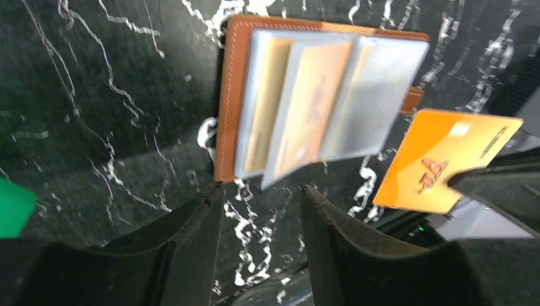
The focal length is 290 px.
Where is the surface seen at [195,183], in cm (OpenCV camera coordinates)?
(-5.0, 2.0, 19.1)

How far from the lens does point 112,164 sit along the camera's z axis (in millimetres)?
155

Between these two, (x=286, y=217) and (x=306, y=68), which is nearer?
(x=306, y=68)

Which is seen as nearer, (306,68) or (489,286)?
(489,286)

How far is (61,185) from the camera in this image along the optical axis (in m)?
0.15

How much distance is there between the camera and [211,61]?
0.491 feet

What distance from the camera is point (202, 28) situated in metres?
0.14

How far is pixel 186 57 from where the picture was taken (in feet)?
0.47

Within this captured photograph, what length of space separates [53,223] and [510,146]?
0.58 meters

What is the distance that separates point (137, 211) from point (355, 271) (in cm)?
15.8

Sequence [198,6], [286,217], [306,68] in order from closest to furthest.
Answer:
[198,6] → [306,68] → [286,217]

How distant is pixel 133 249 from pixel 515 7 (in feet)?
1.13

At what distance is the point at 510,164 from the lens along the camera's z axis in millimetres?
171

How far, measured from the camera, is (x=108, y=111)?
0.14 metres

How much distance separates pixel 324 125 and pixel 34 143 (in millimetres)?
166

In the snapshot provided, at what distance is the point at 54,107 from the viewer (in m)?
0.13

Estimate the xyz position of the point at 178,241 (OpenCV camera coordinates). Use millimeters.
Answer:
(-25, 24, 76)

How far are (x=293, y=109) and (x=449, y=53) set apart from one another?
0.17 meters

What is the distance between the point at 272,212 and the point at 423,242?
0.29 m

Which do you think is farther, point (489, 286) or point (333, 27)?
point (333, 27)

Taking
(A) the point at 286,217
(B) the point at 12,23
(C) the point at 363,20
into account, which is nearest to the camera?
(B) the point at 12,23

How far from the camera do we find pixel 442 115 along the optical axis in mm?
158

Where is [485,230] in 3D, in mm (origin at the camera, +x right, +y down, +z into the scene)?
(471, 169, 627)
